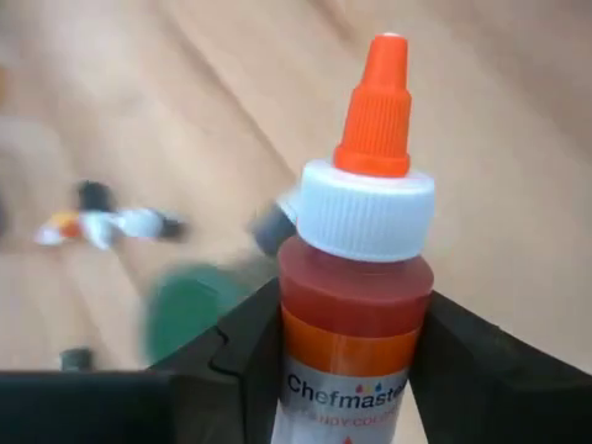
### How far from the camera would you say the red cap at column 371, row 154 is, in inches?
About 2.9 in from the camera.

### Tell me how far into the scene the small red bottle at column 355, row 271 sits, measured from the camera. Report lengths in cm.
It's roughly 7.7 cm from the lens.

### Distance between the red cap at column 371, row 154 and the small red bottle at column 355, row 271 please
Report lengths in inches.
Around 0.9 in, point to point.

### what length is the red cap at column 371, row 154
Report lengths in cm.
It measures roughly 2.5 cm.

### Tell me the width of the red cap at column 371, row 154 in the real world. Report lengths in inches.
Best guess: 0.4 in.

